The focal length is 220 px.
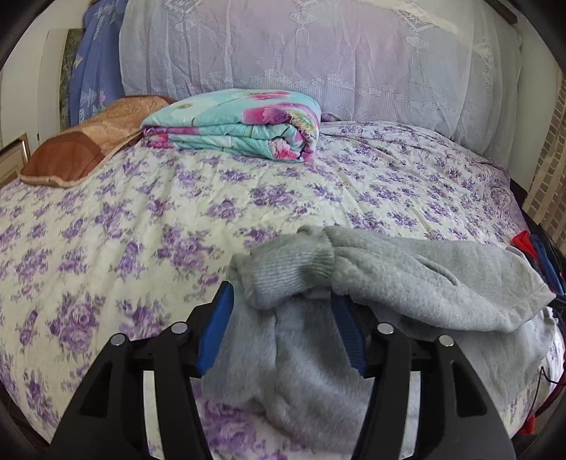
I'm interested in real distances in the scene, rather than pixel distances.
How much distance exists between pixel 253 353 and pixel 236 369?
0.014 m

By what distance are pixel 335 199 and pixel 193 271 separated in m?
0.256

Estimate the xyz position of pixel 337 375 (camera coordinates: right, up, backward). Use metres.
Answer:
(0.033, -0.082, -0.103)

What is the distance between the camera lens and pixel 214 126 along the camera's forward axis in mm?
428

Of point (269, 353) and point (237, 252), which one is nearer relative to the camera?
point (269, 353)

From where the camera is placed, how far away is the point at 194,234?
0.790ft

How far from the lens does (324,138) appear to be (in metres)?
0.631

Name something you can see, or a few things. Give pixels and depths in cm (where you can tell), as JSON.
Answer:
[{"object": "ribbed cuffs", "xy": [294, 269], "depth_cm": 11.4}, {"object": "lace cover", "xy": [318, 64]}, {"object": "folded floral quilt", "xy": [241, 127], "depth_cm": 42.3}, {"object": "pants", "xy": [425, 280], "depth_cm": 9.9}, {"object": "brown pillow", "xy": [88, 142]}]

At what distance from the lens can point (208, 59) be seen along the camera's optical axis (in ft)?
1.967

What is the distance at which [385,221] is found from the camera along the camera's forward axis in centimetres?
34.1

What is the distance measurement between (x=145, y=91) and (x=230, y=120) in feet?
2.172

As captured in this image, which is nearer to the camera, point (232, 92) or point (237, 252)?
point (237, 252)

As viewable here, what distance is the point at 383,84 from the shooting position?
1.993 feet

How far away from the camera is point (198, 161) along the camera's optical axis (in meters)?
0.387

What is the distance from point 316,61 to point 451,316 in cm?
83.9

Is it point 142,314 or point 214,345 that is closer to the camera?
point 214,345

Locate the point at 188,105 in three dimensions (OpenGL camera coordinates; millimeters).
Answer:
(-247, 338, -469)

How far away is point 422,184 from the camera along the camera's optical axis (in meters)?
0.556
